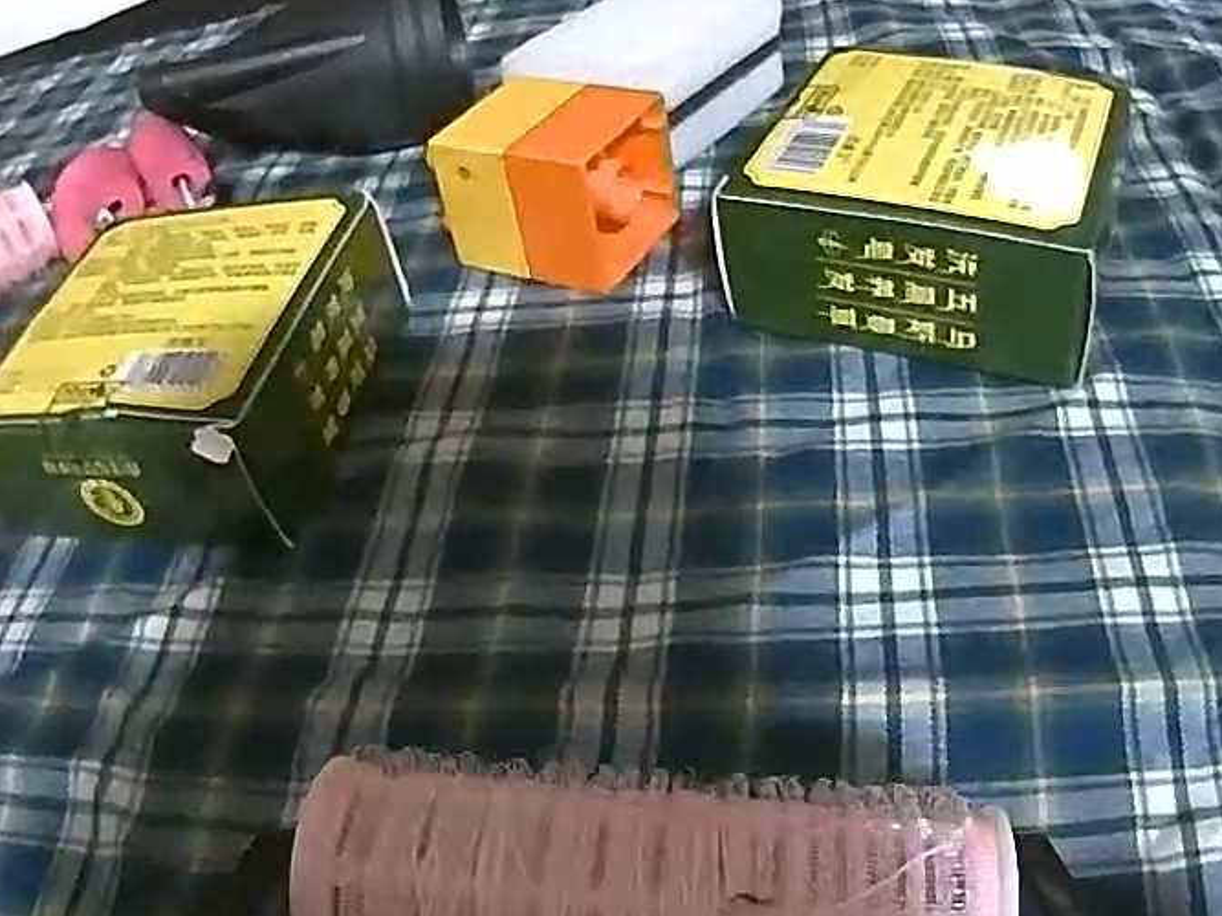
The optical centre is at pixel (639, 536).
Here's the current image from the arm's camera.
Prompt: Camera-frame coordinates of the black nozzle (x right, y down, z forward), in inches?
Response: (-2.9, -4.8, 9.9)

